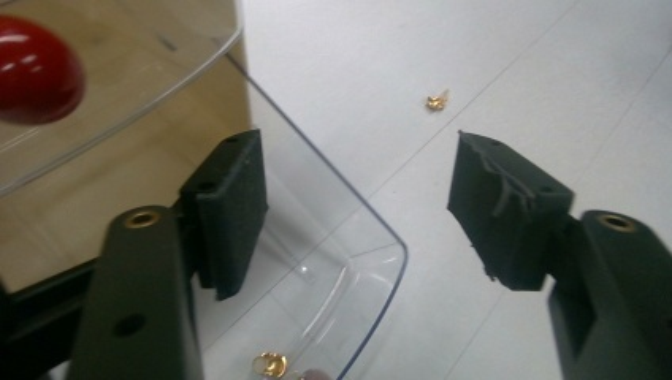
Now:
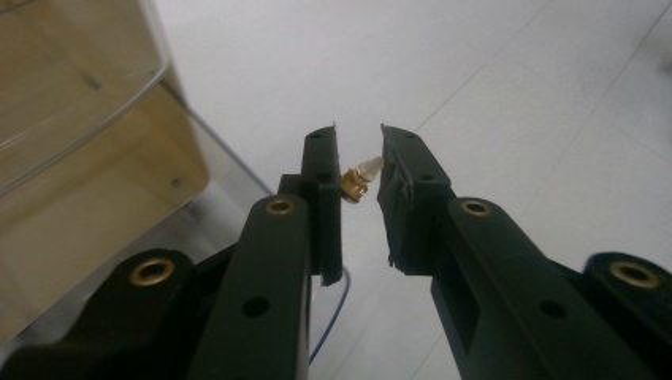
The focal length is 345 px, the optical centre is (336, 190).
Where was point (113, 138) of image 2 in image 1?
[160, 116]
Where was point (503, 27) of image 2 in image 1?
[536, 21]
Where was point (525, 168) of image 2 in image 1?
[563, 158]
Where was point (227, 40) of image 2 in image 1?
[265, 28]
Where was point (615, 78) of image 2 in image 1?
[653, 72]
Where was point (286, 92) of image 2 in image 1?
[324, 79]
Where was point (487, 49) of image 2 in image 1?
[521, 42]
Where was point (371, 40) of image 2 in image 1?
[406, 31]
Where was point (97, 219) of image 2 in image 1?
[147, 192]
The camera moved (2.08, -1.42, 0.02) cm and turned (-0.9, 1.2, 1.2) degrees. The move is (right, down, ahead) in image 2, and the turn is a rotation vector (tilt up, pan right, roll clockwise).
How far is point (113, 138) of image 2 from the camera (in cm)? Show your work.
In image 1: (160, 116)
Lens distortion: small
Without the rotation = (160, 116) rotated by (0.9, -1.2, -1.2) degrees = (149, 113)
Shift in x = 149 - 113 = 36 px
Pixels from centre = 149 - 336 = -187 px
Depth = (focal length * move right - pixels from centre * move ahead) / shift = (345 * 2.08 - (-187) * 0.02) / 36 = (717.6 - (-3.74)) / 36 = 721.34 / 36 = 20.0 cm
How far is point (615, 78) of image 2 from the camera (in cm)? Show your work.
In image 1: (653, 72)
Lens distortion: small
Without the rotation = (653, 72) rotated by (0.9, -1.2, -1.2) degrees = (639, 62)
Shift in x = 639 - 615 = 24 px
Pixels from centre = 639 - 336 = 303 px
Depth = (focal length * move right - pixels from centre * move ahead) / shift = (345 * 2.08 - 303 * 0.02) / 24 = (717.6 - 6.06) / 24 = 711.54 / 24 = 29.6 cm
